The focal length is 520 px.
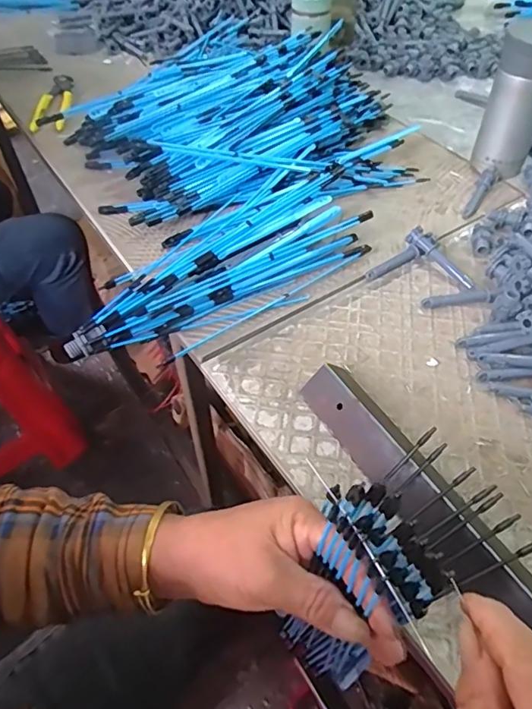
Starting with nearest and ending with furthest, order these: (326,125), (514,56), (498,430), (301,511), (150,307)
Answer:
(301,511) → (498,430) → (150,307) → (514,56) → (326,125)

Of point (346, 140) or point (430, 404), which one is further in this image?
point (346, 140)

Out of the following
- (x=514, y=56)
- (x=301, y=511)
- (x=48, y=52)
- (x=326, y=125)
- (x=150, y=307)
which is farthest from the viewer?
(x=48, y=52)

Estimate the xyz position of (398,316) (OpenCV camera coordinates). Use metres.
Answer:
(0.132, -0.039, 0.512)

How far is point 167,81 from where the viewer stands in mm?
694

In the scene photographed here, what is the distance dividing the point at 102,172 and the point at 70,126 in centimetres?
10.9

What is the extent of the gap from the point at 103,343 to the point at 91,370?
999 millimetres

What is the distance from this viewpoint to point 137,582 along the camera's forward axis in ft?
1.005

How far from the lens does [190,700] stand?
3.103 ft

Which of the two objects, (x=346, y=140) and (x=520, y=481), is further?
(x=346, y=140)

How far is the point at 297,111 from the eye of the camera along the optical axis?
2.129ft

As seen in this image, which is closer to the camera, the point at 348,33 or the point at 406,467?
the point at 406,467

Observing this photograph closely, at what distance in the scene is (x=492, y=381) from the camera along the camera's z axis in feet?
1.500

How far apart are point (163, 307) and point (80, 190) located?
0.849 ft

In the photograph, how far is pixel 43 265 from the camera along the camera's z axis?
36.06 inches

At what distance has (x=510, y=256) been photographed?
1.737 ft

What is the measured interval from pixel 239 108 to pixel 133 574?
0.550 m

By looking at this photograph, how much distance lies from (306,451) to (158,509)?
137 millimetres

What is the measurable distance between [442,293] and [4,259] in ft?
2.328

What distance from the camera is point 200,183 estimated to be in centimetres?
60.2

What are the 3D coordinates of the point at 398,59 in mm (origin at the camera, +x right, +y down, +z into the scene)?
(225, -499, 843)

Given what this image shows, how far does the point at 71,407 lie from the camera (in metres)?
1.430

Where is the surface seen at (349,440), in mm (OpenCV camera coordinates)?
(67, 68, 418)
